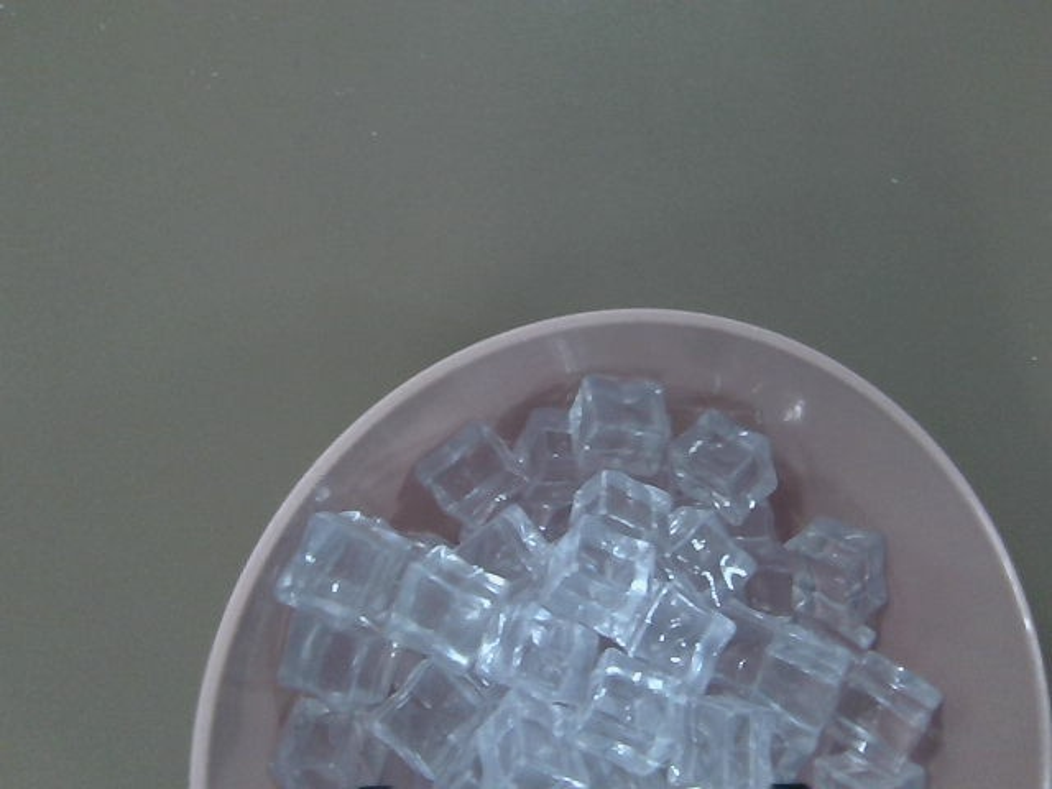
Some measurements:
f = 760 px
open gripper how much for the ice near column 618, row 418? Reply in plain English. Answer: Roughly 2.9 cm.
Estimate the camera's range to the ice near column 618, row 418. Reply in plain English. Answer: Its depth is about 21.8 cm.
